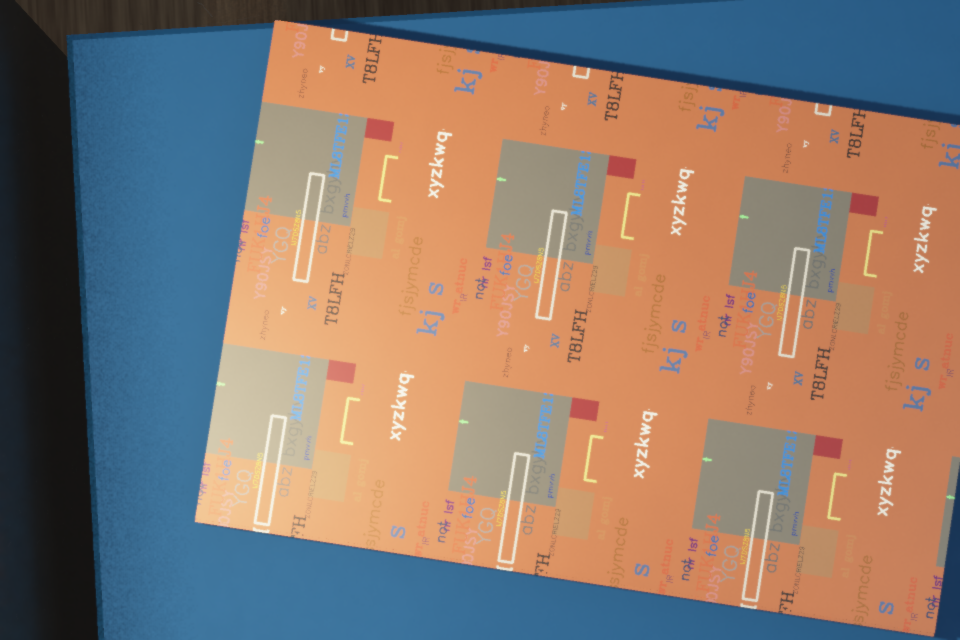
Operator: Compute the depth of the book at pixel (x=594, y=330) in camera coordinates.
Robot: 94.6 centimeters
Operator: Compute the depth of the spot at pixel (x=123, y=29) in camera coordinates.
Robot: 170.8 centimeters
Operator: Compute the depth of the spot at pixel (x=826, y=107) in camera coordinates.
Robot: 95.0 centimeters
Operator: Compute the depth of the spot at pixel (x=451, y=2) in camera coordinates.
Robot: 170.9 centimeters
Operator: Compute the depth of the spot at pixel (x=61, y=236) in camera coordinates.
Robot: 103.5 centimeters
